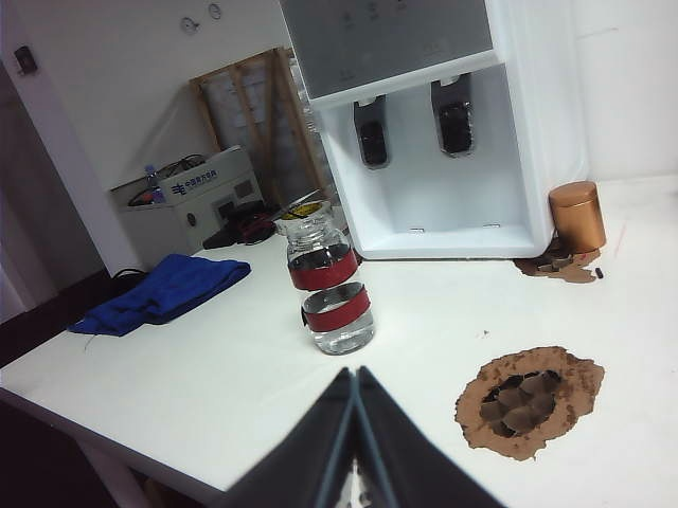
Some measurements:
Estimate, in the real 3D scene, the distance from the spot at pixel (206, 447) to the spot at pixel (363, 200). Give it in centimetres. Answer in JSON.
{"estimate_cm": 36.1}

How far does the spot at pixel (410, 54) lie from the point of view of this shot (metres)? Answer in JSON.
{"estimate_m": 0.480}

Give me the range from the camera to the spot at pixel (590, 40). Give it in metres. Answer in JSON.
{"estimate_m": 0.612}

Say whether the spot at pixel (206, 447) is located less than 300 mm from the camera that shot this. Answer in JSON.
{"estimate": false}

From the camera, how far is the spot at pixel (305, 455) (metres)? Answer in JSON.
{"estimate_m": 0.078}

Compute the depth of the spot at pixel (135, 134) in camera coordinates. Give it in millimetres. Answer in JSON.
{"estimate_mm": 2433}

